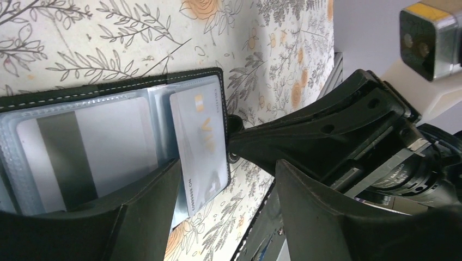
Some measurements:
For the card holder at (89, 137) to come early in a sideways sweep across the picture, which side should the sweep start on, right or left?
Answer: Left
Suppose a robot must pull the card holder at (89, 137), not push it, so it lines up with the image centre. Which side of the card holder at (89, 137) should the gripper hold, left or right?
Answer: Right
